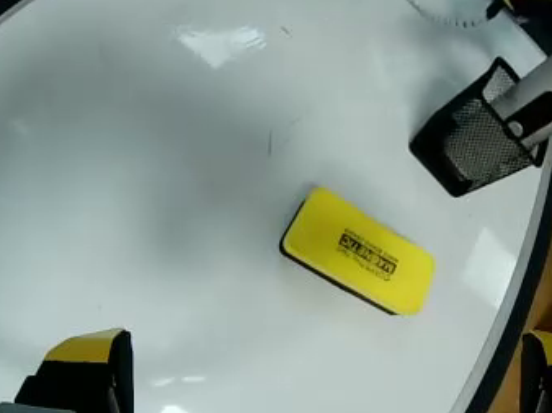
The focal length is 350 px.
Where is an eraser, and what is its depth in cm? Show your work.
Location: (358, 250)
Opposite edges: (342, 288), (381, 224)
Size in pixels = sqrt((381 - 342)^2 + (288 - 224)^2) = 75 px
Actual size ≈ 5.1 cm
Distance from the camera = focal length * actual size / size in pixels = 350 * 5.1 / 75 = 23.8 cm
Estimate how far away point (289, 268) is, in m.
0.234
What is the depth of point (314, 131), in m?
0.279
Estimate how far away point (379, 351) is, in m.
0.236
